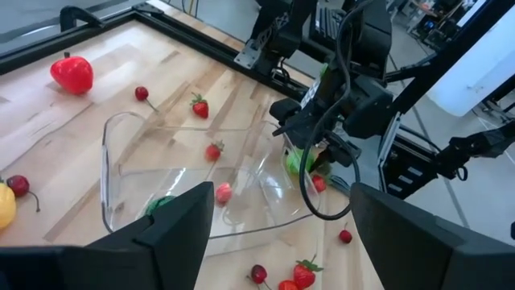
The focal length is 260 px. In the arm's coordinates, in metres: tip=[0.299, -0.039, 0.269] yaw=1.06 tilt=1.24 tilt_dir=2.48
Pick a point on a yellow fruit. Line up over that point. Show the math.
Yellow fruit: pixel (8, 200)
Going straight down, the gripper lands: below the picture
Error right in the picture ≈ -0.192 m
Error up in the picture ≈ 0.097 m
Picture right, in the arm's axes = (cos(yaw), sin(yaw)) = (cos(1.06), sin(1.06)) = (0.489, 0.872)
Picture up, in the arm's axes = (-sin(yaw), cos(yaw)) = (-0.872, 0.489)
Move = error right × picture right + error up × picture up = -0.192 × (0.489, 0.872) + 0.097 × (-0.872, 0.489) = (-0.178, -0.120) m
Goal = tip + move = (0.299, -0.039) + (-0.178, -0.120) = (0.121, -0.159) m
Length of the move = √((-0.178)² + (-0.120)²) = 0.215 m
Lined up already (within 0.02 m)? 0.215 ≥ 0.02, so no
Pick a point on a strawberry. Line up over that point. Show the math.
Strawberry: pixel (199, 103)
Going straight down, the gripper lands: below the picture
Error right in the picture ≈ -0.042 m
Error up in the picture ≈ 0.376 m
Picture right, in the arm's axes = (cos(yaw), sin(yaw)) = (cos(1.06), sin(1.06)) = (0.489, 0.872)
Picture up, in the arm's axes = (-sin(yaw), cos(yaw)) = (-0.872, 0.489)
Move = error right × picture right + error up × picture up = -0.042 × (0.489, 0.872) + 0.376 × (-0.872, 0.489) = (-0.348, 0.147) m
Goal = tip + move = (0.299, -0.039) + (-0.348, 0.147) = (-0.049, 0.108) m
Length of the move = √((-0.348)² + 0.147²) = 0.378 m
Lined up already (within 0.02 m)? 0.378 ≥ 0.02, so no
